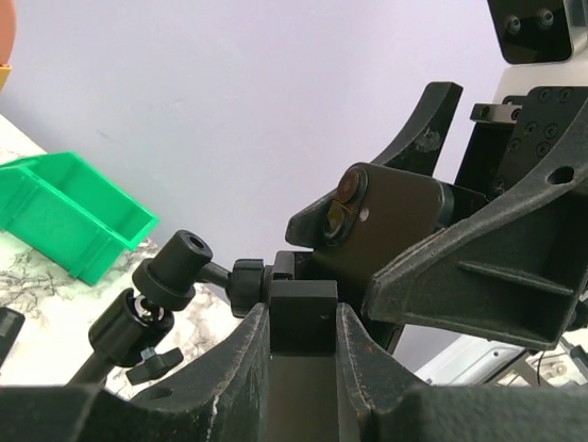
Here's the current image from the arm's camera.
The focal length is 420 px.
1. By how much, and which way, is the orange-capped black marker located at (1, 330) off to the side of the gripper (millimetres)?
274 millimetres to the left
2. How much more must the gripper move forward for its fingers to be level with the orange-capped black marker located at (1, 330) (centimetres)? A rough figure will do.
10 centimetres
